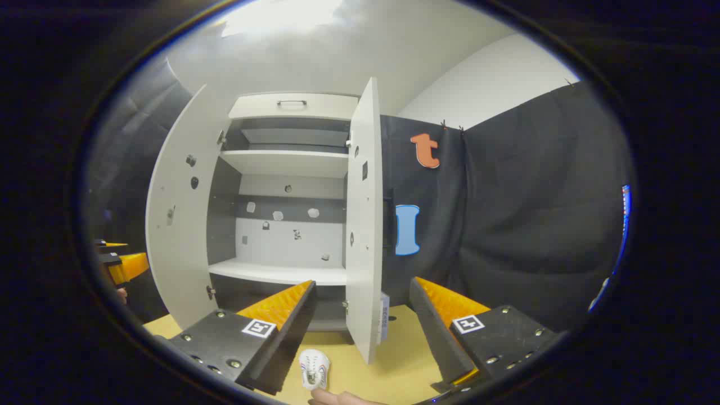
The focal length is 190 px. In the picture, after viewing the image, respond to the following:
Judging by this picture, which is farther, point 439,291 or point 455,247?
point 455,247

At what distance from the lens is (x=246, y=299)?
0.573 meters

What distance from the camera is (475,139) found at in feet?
3.551

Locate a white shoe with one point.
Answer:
(313, 368)

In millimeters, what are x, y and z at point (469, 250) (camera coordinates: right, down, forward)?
(698, 321, 982)

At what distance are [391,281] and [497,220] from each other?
746 millimetres

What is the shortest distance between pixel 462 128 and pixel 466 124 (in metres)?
0.064

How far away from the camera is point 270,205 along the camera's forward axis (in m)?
0.769

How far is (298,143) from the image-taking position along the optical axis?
801 millimetres

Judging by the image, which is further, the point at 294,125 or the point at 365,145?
the point at 294,125

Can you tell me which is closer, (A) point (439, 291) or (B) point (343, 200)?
(A) point (439, 291)

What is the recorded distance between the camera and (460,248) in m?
1.055

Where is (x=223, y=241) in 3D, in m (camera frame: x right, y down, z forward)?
(-0.567, 0.161, 0.574)

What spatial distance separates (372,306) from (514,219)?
0.945m

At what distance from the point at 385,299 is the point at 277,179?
29.65 inches

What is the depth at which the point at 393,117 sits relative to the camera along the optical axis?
118.1 centimetres

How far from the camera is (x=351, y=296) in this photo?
0.423 meters

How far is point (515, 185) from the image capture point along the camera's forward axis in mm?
745
